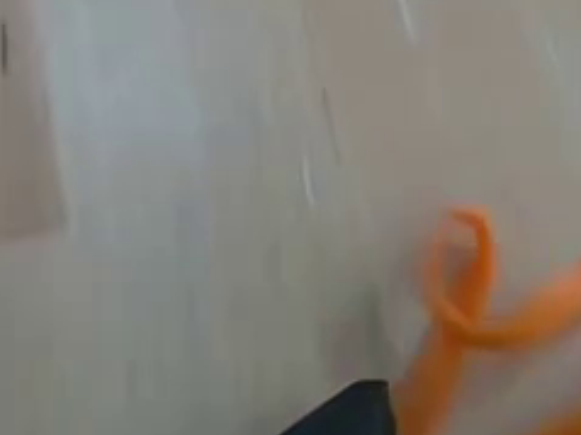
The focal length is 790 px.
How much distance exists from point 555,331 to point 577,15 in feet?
0.201

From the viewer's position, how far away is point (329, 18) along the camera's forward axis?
0.467ft

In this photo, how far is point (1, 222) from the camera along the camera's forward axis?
0.129 meters

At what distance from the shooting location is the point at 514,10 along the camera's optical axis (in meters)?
0.141

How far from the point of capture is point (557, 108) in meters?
0.132

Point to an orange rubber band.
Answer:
(531, 375)

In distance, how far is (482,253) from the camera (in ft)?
0.396

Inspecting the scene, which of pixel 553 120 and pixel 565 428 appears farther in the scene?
pixel 553 120

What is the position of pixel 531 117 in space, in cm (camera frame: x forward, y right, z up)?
(13.2, 4.1, 1.7)

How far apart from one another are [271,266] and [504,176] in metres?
0.040

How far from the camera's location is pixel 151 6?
0.476 ft

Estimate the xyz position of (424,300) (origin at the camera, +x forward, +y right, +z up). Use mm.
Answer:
(119, 20, -12)

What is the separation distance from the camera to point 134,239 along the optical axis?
12.7 centimetres

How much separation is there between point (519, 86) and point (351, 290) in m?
0.047

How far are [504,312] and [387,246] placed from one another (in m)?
0.021

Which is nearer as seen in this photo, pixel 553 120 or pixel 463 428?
pixel 463 428

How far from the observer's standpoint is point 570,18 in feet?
0.459

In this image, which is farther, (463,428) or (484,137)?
(484,137)
